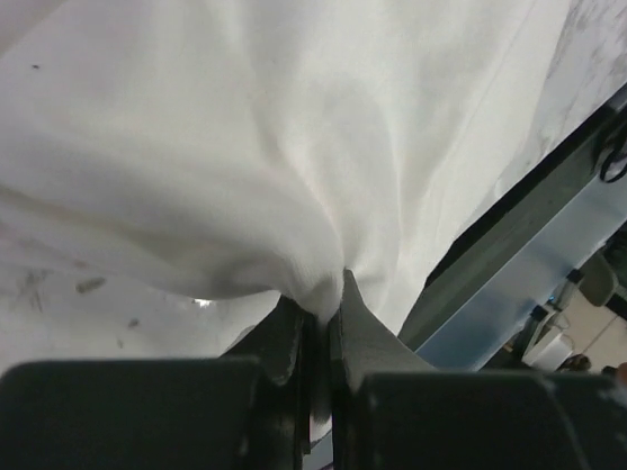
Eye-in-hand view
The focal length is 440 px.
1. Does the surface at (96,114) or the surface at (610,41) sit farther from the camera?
the surface at (610,41)
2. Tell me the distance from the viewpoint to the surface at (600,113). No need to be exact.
~42 cm
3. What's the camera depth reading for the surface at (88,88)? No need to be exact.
~12 cm
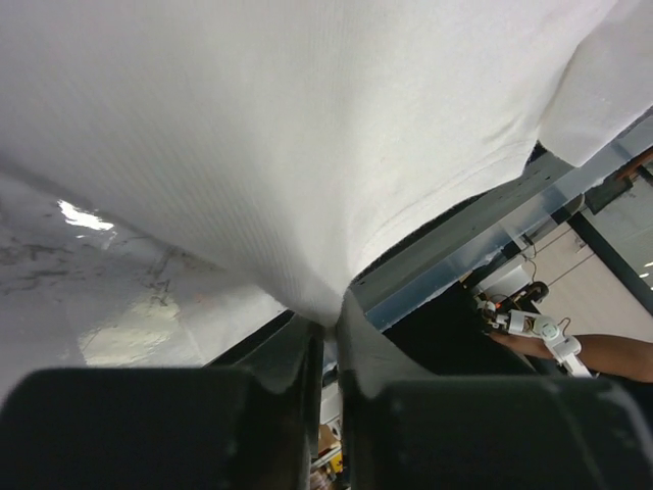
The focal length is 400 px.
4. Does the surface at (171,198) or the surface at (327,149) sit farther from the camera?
the surface at (327,149)
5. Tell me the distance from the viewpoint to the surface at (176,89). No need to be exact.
~5 cm
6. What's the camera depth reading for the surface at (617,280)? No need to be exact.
~350 cm
